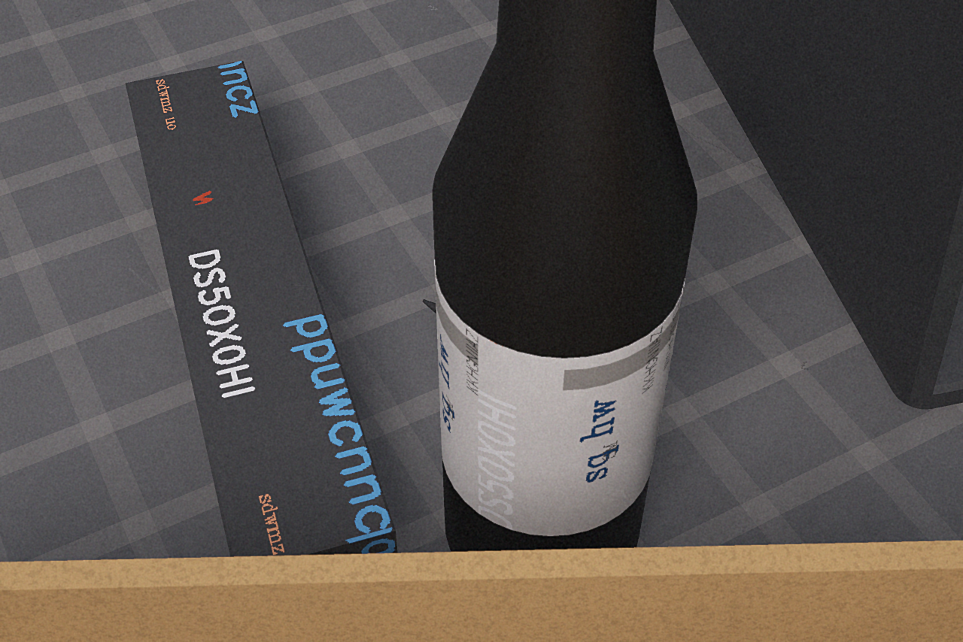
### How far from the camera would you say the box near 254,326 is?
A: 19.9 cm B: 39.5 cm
B

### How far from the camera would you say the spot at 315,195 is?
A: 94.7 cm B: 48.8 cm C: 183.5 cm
B

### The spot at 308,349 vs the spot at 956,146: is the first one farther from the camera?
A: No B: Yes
B

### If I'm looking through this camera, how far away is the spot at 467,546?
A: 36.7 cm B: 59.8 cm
A

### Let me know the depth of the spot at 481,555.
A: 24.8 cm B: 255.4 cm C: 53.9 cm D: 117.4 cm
A

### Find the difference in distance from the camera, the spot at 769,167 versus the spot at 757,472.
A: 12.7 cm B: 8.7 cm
B

